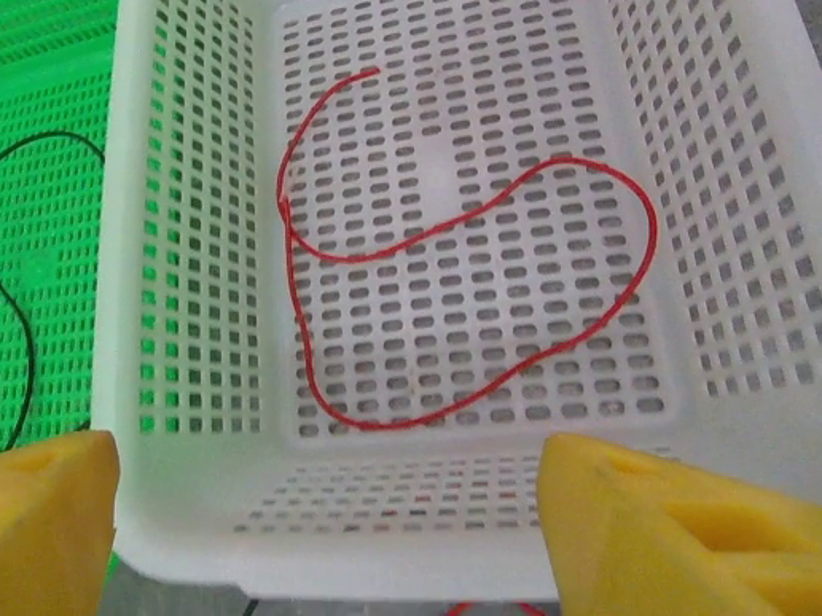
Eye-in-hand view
Check whether the white basket at (x=133, y=172) sits less than 40 cm away from the jaw tips. (yes/no)
=> Yes.
